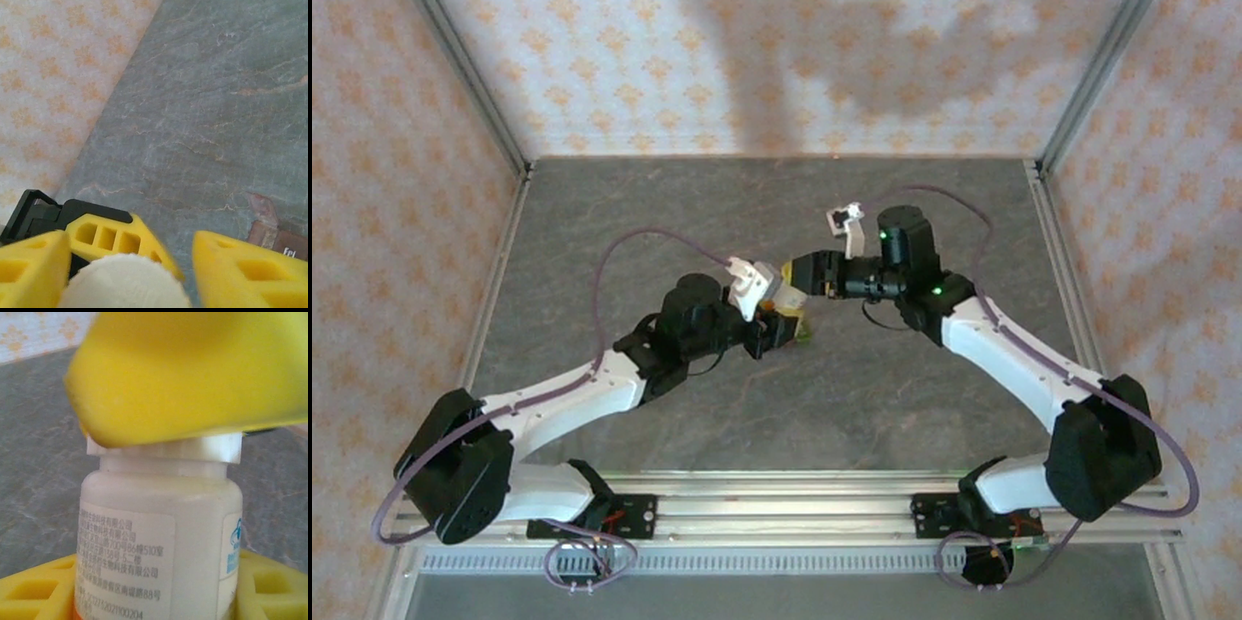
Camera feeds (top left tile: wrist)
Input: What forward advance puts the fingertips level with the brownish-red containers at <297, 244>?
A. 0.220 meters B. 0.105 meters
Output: B.
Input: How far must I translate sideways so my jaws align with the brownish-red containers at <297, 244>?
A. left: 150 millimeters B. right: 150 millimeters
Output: B.
